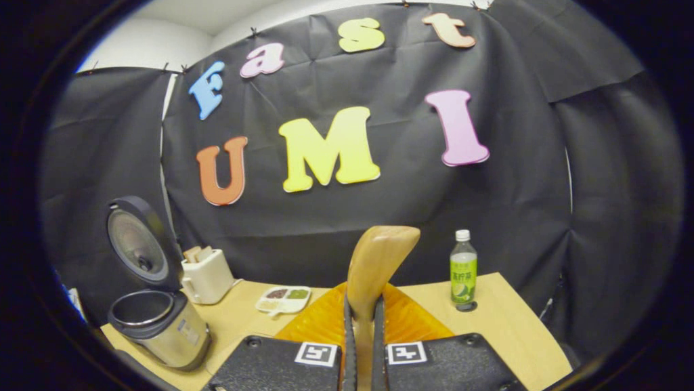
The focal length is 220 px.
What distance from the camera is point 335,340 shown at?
72 mm

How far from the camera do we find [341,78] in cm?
72.9

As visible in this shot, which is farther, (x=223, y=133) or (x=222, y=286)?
(x=223, y=133)

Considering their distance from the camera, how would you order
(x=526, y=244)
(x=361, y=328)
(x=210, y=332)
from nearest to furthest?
(x=361, y=328), (x=210, y=332), (x=526, y=244)

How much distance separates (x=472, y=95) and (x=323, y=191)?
670 millimetres

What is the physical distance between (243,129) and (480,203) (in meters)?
0.958

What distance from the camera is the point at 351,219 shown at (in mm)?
733

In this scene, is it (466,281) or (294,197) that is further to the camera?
(294,197)

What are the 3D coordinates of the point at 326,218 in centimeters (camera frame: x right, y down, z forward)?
(-7.2, 9.1, 75.0)

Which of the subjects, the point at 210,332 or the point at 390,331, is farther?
the point at 210,332

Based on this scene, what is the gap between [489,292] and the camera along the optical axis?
421 millimetres

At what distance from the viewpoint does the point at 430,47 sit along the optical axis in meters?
0.625

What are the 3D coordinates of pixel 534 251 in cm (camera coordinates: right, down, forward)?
(69.0, 23.6, 54.8)

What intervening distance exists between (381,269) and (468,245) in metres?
0.397

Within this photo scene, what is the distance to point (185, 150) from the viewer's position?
83.7 cm

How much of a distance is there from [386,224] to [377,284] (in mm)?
614

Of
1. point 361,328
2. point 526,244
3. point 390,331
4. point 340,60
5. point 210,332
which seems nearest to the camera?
point 390,331

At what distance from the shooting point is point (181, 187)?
0.844 meters

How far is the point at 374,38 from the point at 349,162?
0.635 m

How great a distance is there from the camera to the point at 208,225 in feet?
2.746

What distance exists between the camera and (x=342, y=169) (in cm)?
74.5

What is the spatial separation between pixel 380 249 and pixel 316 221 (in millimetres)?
669

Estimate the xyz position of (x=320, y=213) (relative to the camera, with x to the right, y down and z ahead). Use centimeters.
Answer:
(-9.3, 7.3, 75.5)
